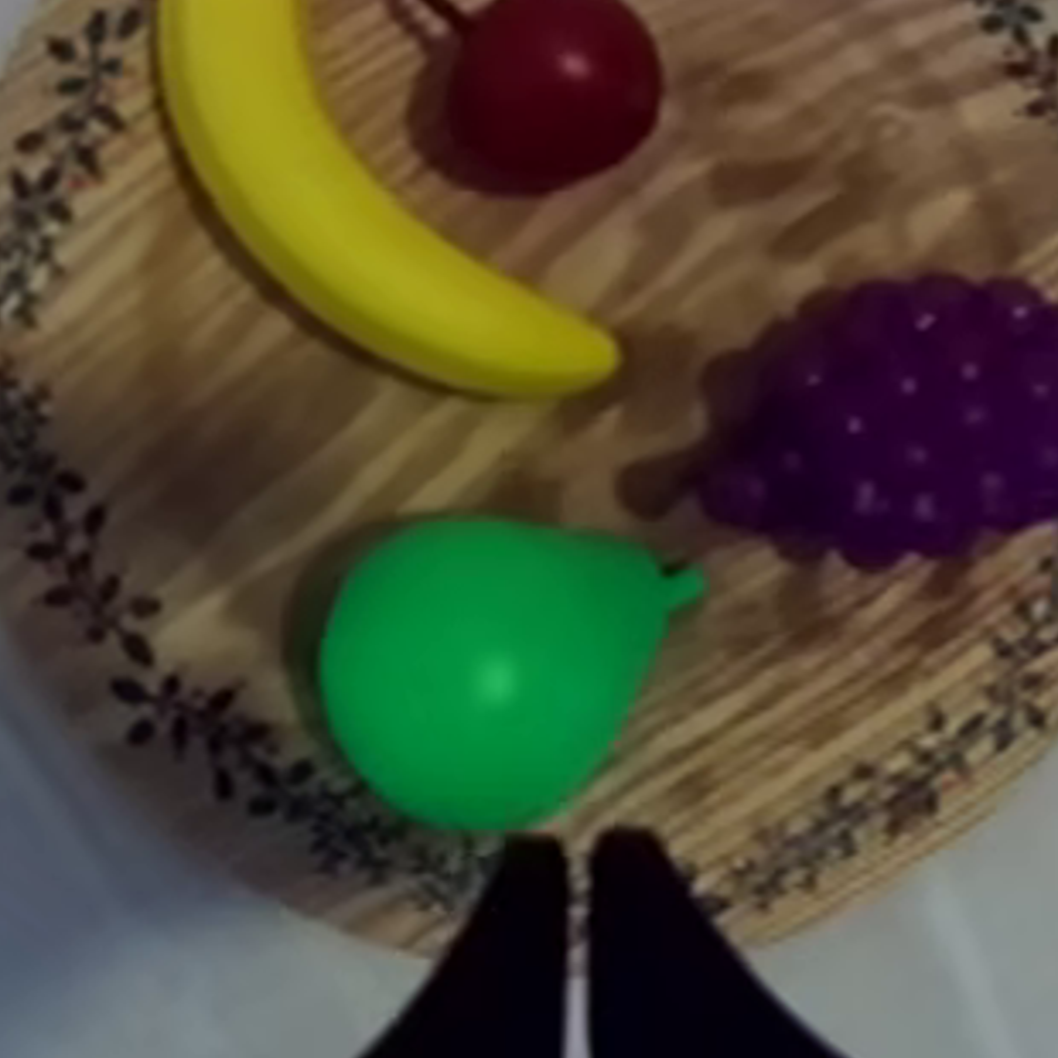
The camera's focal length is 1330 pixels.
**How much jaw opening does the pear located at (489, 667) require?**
I'd say 7.0 centimeters.

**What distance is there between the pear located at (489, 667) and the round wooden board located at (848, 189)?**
About 16.9 centimeters apart.

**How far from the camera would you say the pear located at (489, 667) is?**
28.0 centimeters, roughly.

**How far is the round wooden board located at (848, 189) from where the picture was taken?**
Close to 34.0 centimeters.

